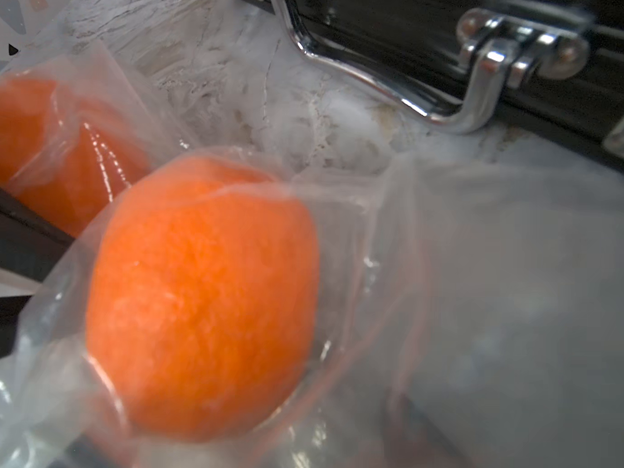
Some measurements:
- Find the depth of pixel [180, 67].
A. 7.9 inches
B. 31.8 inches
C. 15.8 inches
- A
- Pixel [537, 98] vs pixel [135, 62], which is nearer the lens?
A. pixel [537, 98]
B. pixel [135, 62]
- A
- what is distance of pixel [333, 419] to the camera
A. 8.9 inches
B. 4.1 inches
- B
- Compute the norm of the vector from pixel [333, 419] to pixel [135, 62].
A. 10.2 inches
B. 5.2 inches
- A
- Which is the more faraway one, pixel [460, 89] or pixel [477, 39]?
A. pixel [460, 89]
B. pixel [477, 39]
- A
